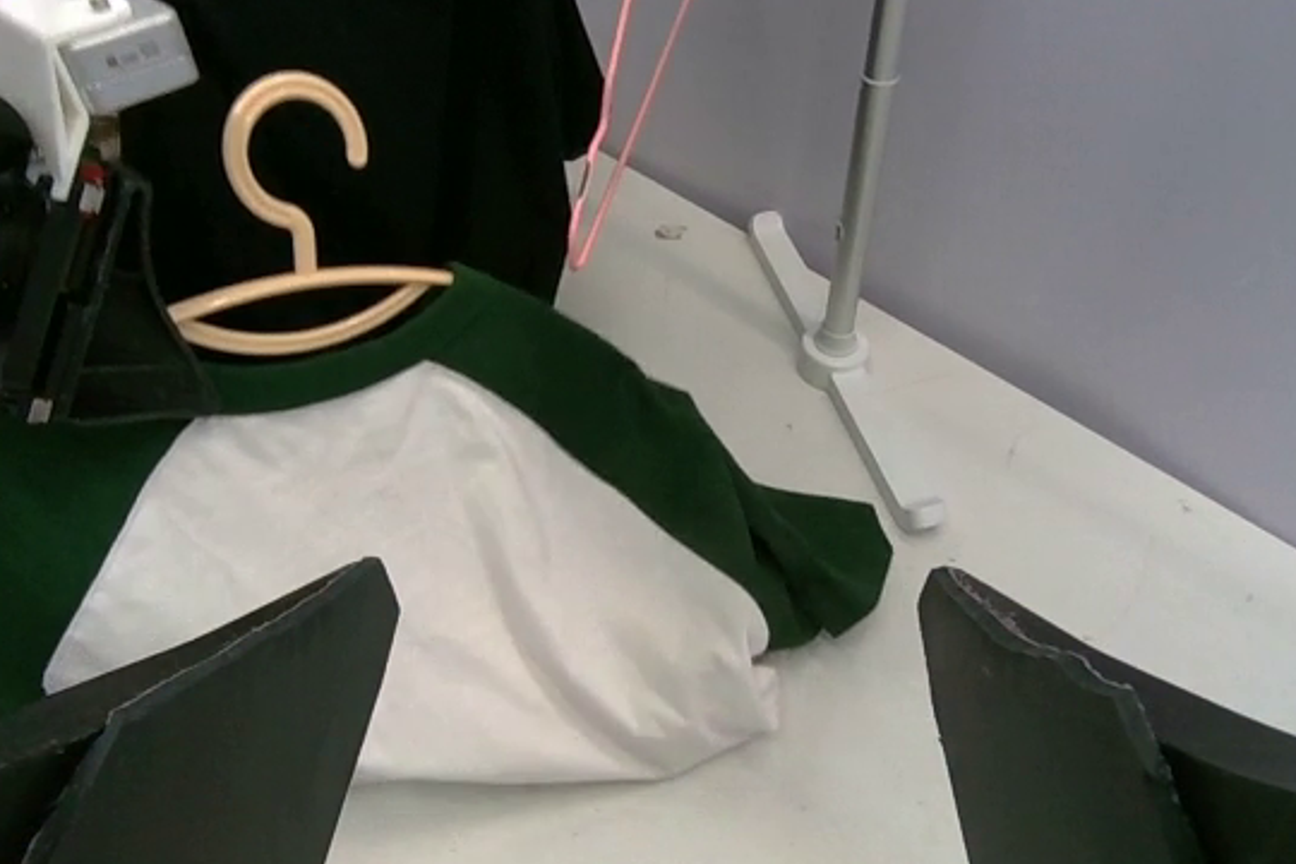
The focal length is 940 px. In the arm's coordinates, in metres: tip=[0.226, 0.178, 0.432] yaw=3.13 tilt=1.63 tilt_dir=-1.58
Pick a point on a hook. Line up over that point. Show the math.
Hook: at (286, 85)
Where the gripper would land: below the image
Error right in the image: about -0.191 m
Error up in the image: about 0.361 m
Image right, in the arm's axes = (cos(yaw), sin(yaw)) = (cos(3.13), sin(3.13)) = (-1.000, 0.012)
Image up, in the arm's axes = (-sin(yaw), cos(yaw)) = (-0.012, -1.000)
Move = error right * image right + error up * image up = -0.191 * (-1.000, 0.012) + 0.361 * (-0.012, -1.000) = (0.187, -0.363) m
Target = tip + move = (0.226, 0.178) + (0.187, -0.363) = (0.413, -0.185) m
Distance to move = sqrt(0.187^2 + (-0.363)^2) = 0.408 m
Lined up already (within 0.02 m)? 0.408 >= 0.02, so no
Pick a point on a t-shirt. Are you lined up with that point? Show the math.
T-shirt: at (594, 574)
Where the gripper would land: below the image
Error right in the image: about -0.041 m
Error up in the image: about 0.237 m
Image right, in the arm's axes = (cos(yaw), sin(yaw)) = (cos(3.13), sin(3.13)) = (-1.000, 0.012)
Image up, in the arm's axes = (-sin(yaw), cos(yaw)) = (-0.012, -1.000)
Move = error right * image right + error up * image up = -0.041 * (-1.000, 0.012) + 0.237 * (-0.012, -1.000) = (0.038, -0.237) m
Target = tip + move = (0.226, 0.178) + (0.038, -0.237) = (0.264, -0.059) m
Distance to move = sqrt(0.038^2 + (-0.237)^2) = 0.240 m
Lined up (within 0.02 m)? 0.240 >= 0.02, so no
